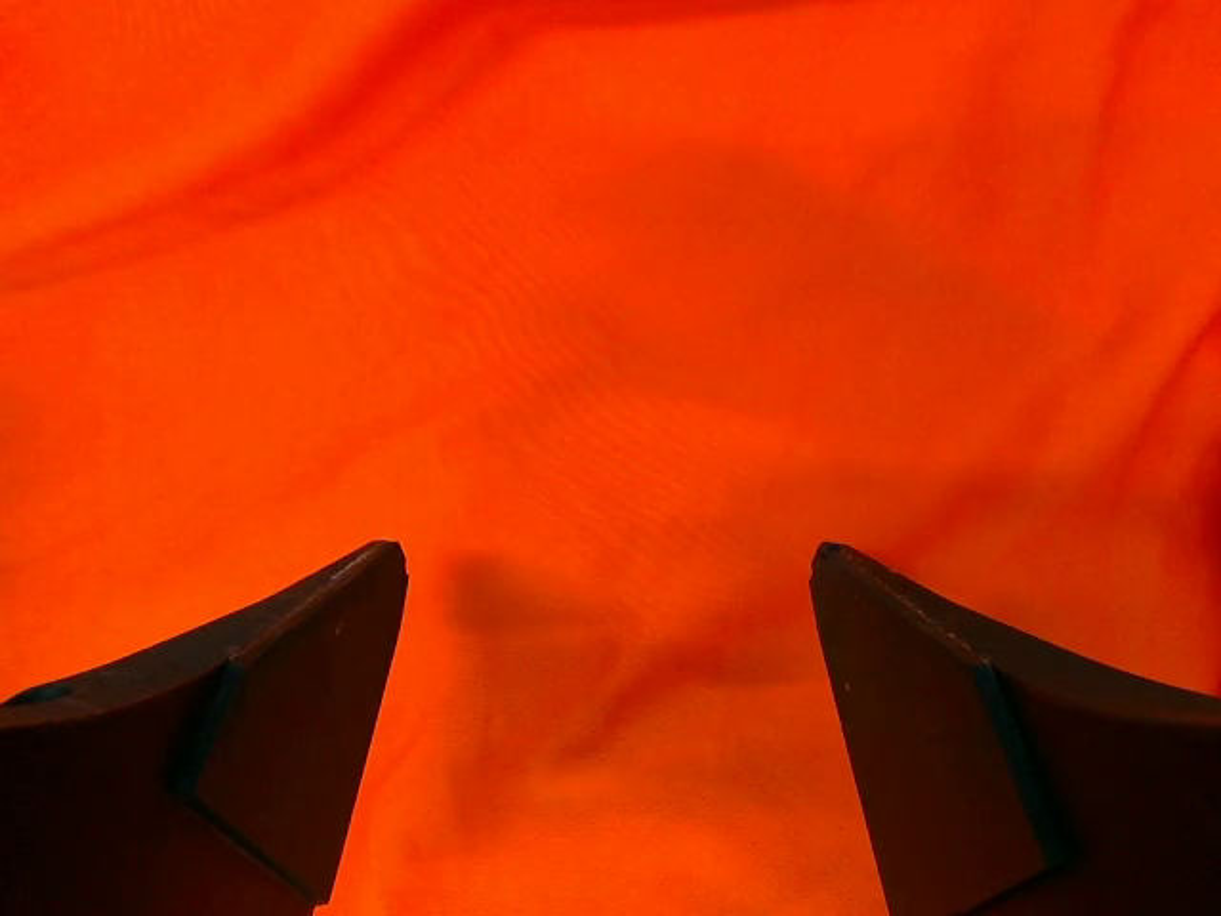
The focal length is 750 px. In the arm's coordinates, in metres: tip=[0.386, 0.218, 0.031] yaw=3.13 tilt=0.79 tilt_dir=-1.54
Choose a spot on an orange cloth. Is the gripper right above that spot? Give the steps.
Orange cloth: at (607, 304)
Where the gripper would land: (610, 540)
Offset right in the picture ≈ -0.001 m
Offset up in the picture ≈ 0.053 m
Picture right, in the arm's axes = (cos(yaw), sin(yaw)) = (cos(3.13), sin(3.13)) = (-1.000, 0.012)
Picture up, in the arm's axes = (-sin(yaw), cos(yaw)) = (-0.012, -1.000)
Move = offset right × picture right + offset up × picture up = -0.001 × (-1.000, 0.012) + 0.053 × (-0.012, -1.000) = (0.000, -0.053) m
Goal = tip + move = (0.386, 0.218) + (0.000, -0.053) = (0.386, 0.165) m
Length of the move = √(0.000² + (-0.053)²) = 0.053 m
Lined up (within 0.02 m)? 0.053 ≥ 0.02, so no
